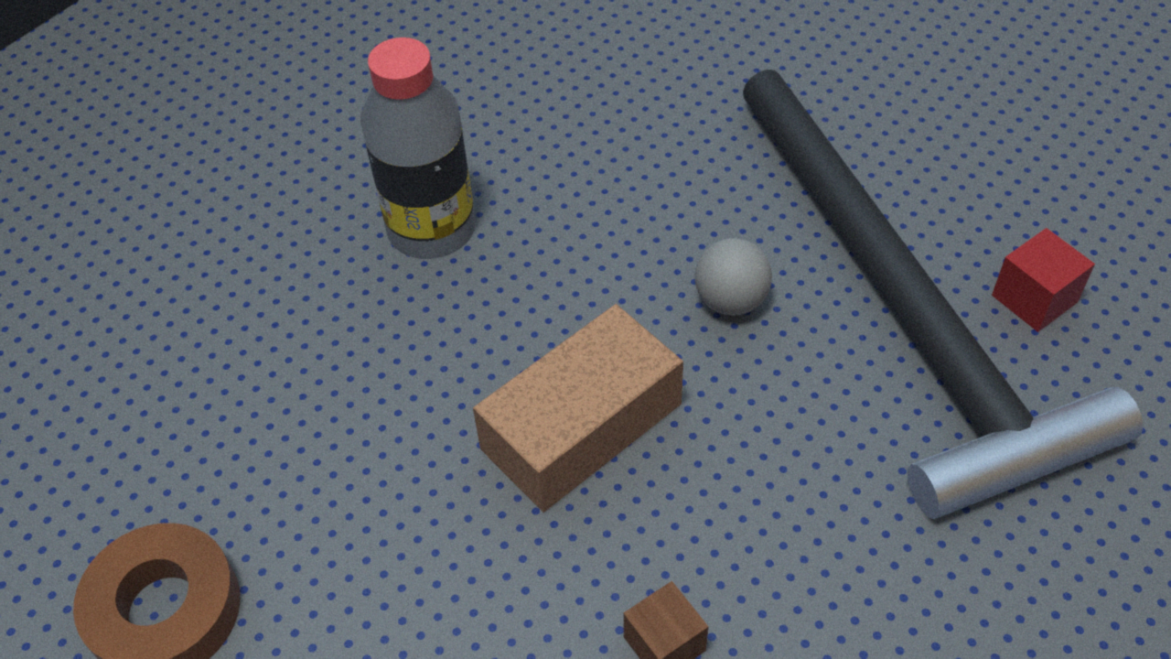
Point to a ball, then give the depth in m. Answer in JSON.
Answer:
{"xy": [733, 276], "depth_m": 0.639}

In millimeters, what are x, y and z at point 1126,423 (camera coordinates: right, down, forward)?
(253, 44, 595)

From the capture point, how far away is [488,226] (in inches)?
28.02

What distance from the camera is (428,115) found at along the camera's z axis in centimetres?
62.8

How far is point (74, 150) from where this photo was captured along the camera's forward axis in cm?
75.9

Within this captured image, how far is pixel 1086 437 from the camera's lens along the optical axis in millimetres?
590

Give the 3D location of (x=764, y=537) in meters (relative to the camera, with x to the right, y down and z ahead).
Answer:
(0.083, 0.097, 0.590)

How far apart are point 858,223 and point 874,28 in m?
0.189

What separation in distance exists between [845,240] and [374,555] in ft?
0.975

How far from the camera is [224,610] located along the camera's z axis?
1.833 feet

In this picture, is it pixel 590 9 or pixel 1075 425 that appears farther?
pixel 590 9

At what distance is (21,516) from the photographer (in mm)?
609

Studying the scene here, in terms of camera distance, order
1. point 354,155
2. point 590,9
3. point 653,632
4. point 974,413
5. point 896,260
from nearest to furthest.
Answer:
point 653,632 < point 974,413 < point 896,260 < point 354,155 < point 590,9

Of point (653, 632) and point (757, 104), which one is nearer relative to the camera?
point (653, 632)

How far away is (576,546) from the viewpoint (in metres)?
0.590

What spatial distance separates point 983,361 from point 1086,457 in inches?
2.53

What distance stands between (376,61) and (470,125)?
149mm

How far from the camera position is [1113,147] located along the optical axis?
28.86 inches
